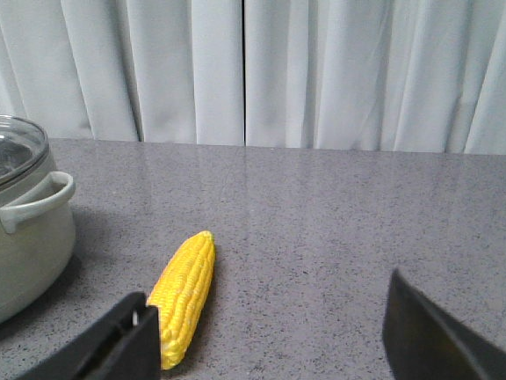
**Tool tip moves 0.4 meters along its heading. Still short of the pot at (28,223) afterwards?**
No

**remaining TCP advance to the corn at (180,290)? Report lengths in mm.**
224 millimeters

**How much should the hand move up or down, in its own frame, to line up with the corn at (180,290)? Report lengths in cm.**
Down 13.2 centimeters

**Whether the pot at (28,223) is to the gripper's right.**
No

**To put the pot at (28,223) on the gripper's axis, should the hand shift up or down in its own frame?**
Down

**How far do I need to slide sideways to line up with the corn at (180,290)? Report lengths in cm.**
Left 7.4 centimeters

